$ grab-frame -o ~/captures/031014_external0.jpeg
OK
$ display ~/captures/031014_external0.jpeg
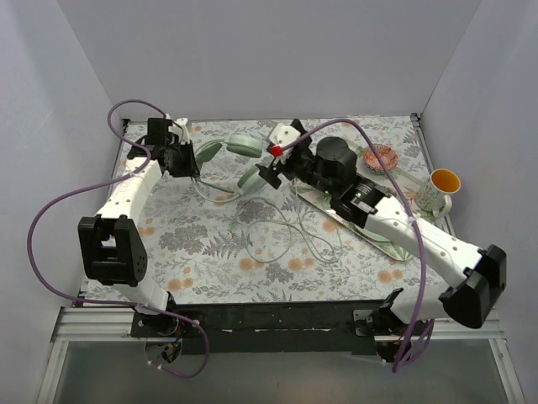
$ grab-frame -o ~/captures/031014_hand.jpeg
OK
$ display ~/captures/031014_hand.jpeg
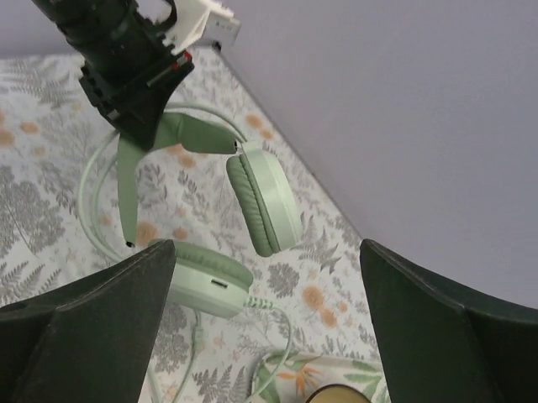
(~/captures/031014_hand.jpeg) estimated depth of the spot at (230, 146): 357 mm
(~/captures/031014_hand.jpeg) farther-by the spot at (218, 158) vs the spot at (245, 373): 178 mm
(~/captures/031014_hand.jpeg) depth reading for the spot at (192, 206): 540 mm
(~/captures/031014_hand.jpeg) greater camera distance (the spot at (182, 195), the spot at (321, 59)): the spot at (321, 59)
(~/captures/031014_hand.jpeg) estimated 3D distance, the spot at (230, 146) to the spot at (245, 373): 299 mm
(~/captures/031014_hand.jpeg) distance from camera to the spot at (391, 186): 608 mm
